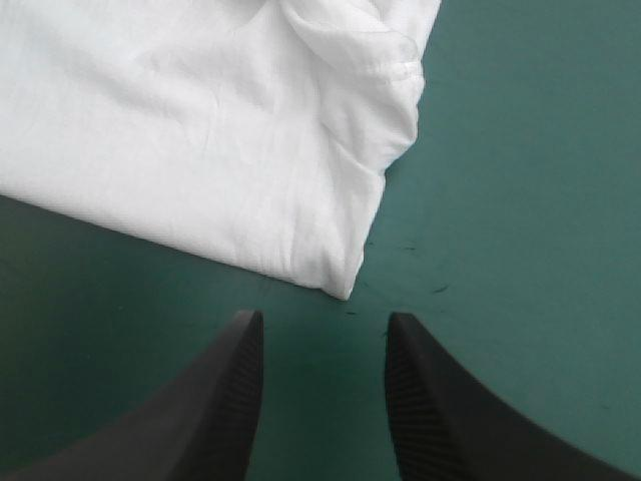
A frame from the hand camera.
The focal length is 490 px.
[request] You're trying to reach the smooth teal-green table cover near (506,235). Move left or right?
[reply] right
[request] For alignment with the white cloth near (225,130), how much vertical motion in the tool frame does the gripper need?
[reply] 2.7 centimeters up
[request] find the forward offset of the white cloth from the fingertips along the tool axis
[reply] around 13.8 centimeters
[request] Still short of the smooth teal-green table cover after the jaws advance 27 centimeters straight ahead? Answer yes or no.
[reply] no
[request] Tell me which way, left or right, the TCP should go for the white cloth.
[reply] left
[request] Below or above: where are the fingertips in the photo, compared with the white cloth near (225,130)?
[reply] below
